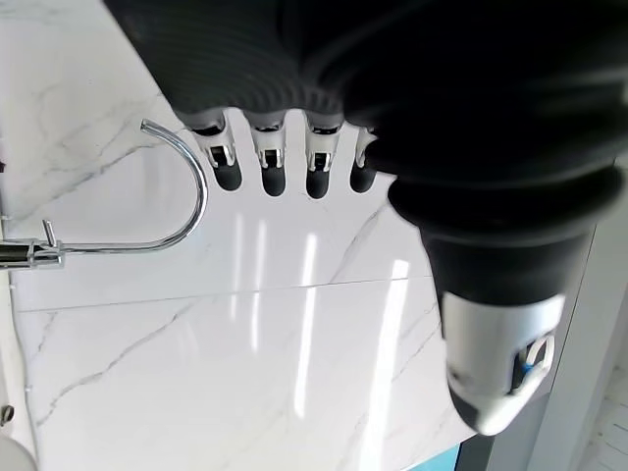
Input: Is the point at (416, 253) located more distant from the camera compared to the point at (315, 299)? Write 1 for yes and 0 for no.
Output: 1
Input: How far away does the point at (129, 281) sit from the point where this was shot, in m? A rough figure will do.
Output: 0.58 m
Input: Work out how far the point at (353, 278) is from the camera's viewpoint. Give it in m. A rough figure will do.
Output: 0.82 m
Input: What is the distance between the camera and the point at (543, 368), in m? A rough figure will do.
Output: 0.08 m
